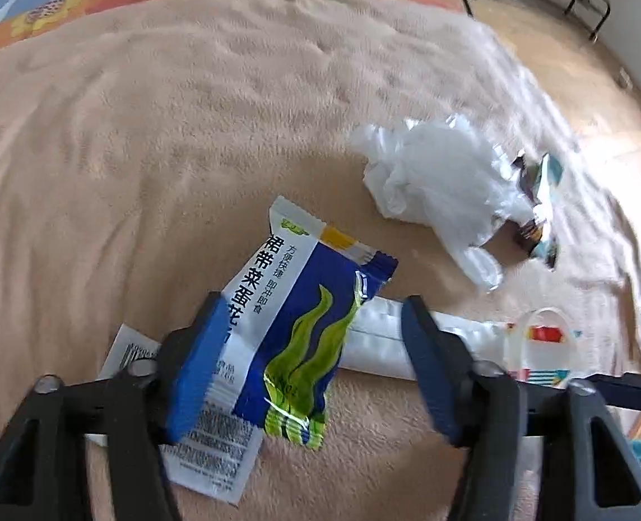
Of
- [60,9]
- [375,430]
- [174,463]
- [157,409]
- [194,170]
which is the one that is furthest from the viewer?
[60,9]

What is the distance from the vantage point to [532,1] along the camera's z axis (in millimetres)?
1439

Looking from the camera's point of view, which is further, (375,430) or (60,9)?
(60,9)

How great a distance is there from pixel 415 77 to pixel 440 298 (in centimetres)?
19.0

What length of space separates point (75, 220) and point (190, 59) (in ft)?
0.465

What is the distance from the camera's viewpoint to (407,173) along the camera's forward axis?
0.557ft

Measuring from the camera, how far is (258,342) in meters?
0.133

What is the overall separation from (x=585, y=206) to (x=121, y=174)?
0.381 m

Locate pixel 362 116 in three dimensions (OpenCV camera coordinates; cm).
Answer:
(2.9, -9.8, 22.1)

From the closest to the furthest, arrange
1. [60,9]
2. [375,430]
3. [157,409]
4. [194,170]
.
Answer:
[157,409] < [375,430] < [194,170] < [60,9]

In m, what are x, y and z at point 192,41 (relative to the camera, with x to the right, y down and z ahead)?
(-0.099, -0.165, 0.213)

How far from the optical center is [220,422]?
0.136 metres

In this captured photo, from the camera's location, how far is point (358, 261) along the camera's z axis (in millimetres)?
155

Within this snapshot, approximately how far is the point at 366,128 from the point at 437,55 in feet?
0.552

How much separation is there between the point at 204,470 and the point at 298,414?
0.175 ft

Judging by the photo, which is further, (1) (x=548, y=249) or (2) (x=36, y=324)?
(1) (x=548, y=249)

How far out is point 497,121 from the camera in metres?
0.262

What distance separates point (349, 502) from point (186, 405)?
11.2 centimetres

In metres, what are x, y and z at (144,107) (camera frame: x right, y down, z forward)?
(-0.112, -0.094, 0.182)

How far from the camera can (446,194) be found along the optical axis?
151 mm

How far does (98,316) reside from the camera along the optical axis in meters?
0.139

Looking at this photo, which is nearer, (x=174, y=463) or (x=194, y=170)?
(x=174, y=463)

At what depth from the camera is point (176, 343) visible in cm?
8.7
